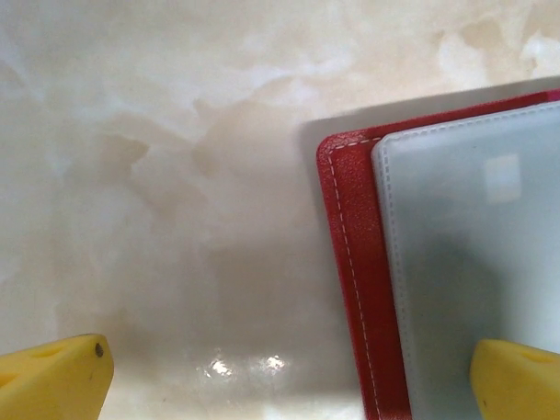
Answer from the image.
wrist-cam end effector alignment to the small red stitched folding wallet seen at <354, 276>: right by 1.7 centimetres, up by 1.7 centimetres
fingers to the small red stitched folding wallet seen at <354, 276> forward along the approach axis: 1.1 centimetres
